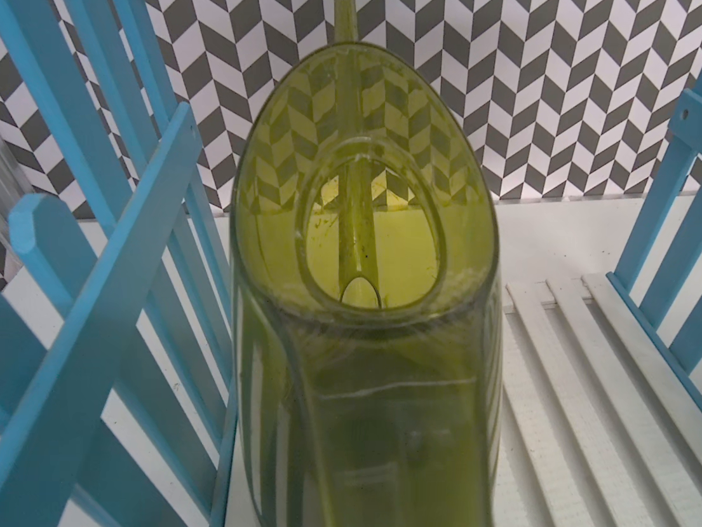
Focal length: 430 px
For this image, determine the depth of point (636,471).
Options: 12.4 centimetres | 36.1 centimetres | 21.2 centimetres
21.2 centimetres
For this image, determine the depth of point (553,265).
Options: 36.1 centimetres | 69.1 centimetres
36.1 centimetres
For this image, determine the depth of point (218,79).
Options: 39.5 centimetres | 63.5 centimetres
39.5 centimetres
For this image, determine the depth of point (589,458).
Options: 21.7 centimetres | 10.1 centimetres
21.7 centimetres
